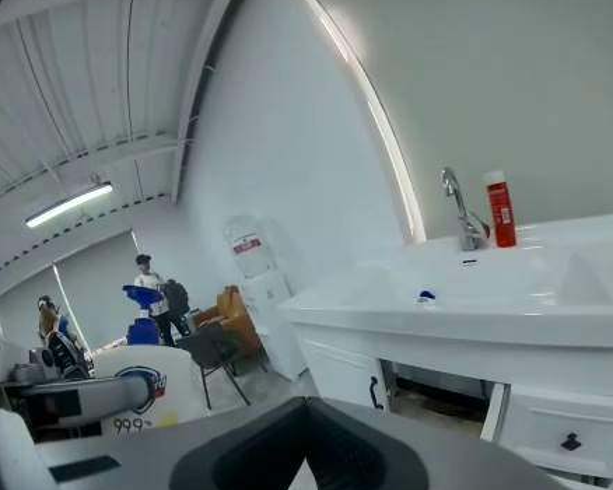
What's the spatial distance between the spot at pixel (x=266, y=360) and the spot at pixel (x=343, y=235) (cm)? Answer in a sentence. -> The direct distance between the spot at pixel (x=266, y=360) and the spot at pixel (x=343, y=235) works out to 151.1 centimeters.
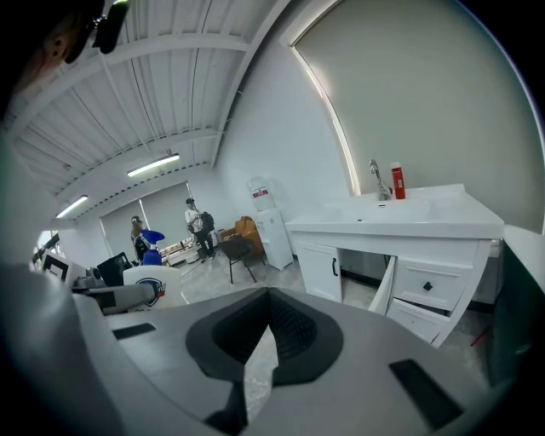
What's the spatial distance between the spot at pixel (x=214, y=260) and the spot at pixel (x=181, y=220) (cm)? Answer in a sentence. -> The direct distance between the spot at pixel (x=214, y=260) and the spot at pixel (x=181, y=220) works out to 169.7 centimeters.
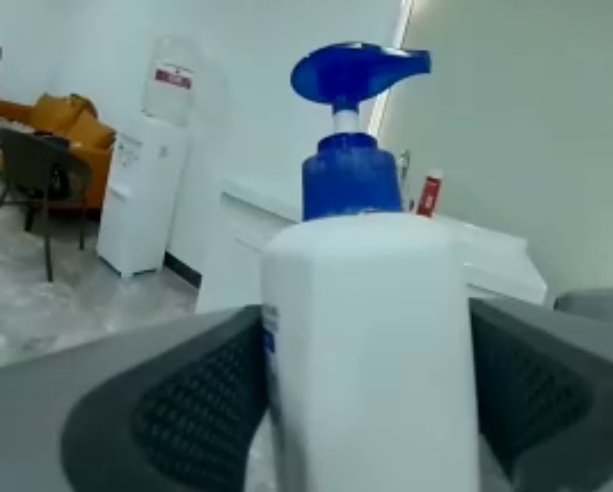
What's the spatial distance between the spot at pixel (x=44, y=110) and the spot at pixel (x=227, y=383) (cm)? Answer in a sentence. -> The direct distance between the spot at pixel (x=44, y=110) and the spot at pixel (x=227, y=383) works out to 352.1 centimeters.
